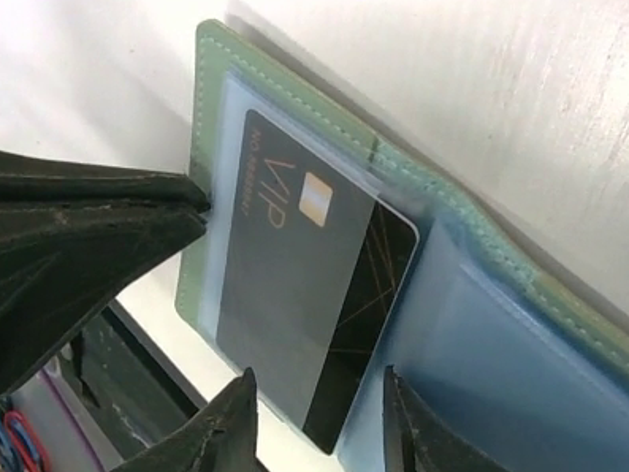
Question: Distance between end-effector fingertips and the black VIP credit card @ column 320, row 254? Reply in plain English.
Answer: The gap from the gripper tips to the black VIP credit card @ column 320, row 254 is around 3.3 centimetres.

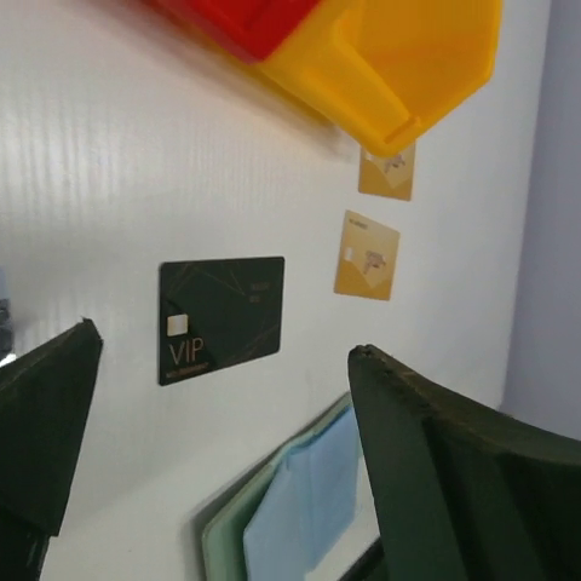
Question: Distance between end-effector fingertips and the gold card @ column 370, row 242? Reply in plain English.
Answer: The gap from the gripper tips to the gold card @ column 370, row 242 is around 21.1 centimetres.

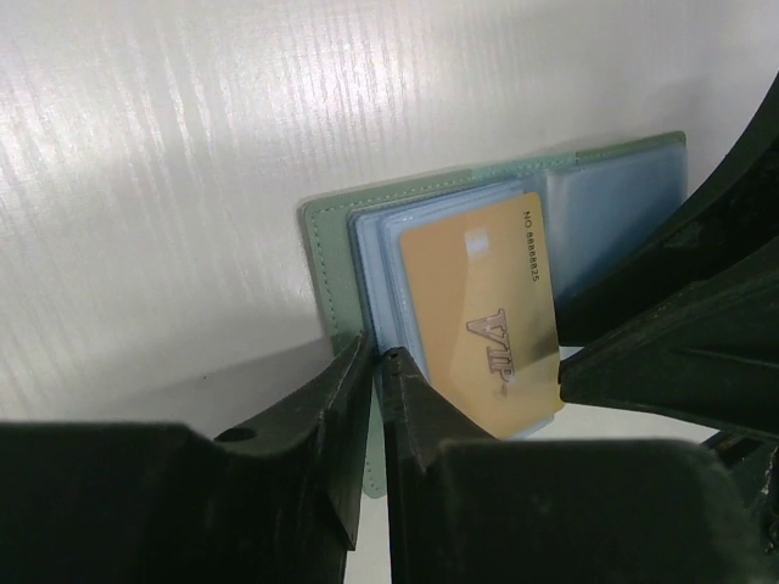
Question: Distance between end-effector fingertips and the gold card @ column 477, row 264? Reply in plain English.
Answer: The gap from the gripper tips to the gold card @ column 477, row 264 is around 4.6 centimetres.

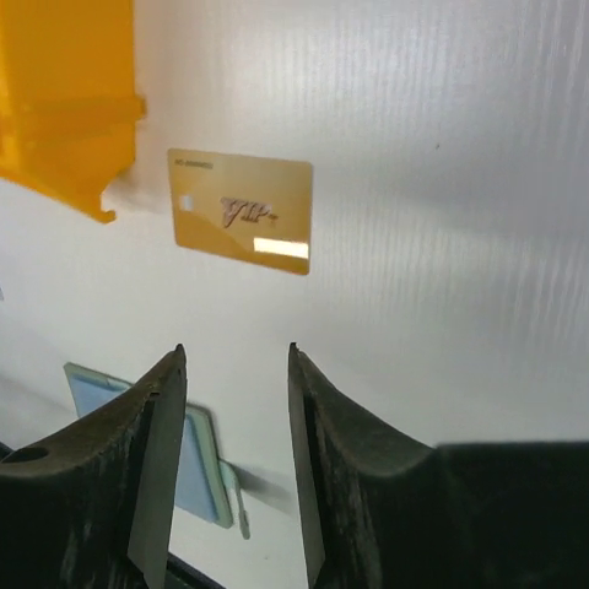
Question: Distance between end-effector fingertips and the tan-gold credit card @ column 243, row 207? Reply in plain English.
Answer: The gap from the gripper tips to the tan-gold credit card @ column 243, row 207 is around 11.0 centimetres.

